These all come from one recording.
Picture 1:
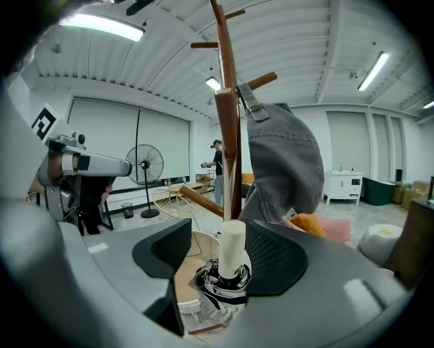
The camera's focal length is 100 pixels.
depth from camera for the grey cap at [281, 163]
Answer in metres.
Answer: 0.10 m
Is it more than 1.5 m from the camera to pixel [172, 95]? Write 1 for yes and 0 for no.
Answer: 1
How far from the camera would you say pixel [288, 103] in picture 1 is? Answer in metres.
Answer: 2.35 m
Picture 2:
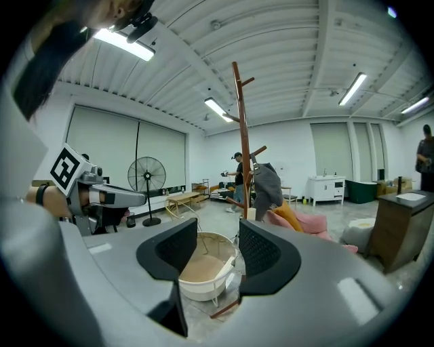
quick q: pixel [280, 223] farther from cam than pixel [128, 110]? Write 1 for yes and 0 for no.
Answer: 0
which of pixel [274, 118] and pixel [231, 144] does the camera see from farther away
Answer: pixel [231, 144]
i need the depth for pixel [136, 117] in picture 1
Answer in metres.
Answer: 2.07 m
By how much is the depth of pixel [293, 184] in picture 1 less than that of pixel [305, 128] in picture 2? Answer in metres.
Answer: 2.44 m
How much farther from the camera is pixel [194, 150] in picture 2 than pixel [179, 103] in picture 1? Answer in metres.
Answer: 1.08 m
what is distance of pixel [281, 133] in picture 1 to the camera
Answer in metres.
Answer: 0.10 m
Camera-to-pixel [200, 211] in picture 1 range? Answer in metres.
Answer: 2.04 m
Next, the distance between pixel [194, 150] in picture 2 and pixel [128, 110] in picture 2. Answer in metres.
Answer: 2.48 m
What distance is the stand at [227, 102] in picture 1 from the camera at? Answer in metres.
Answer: 0.08 m
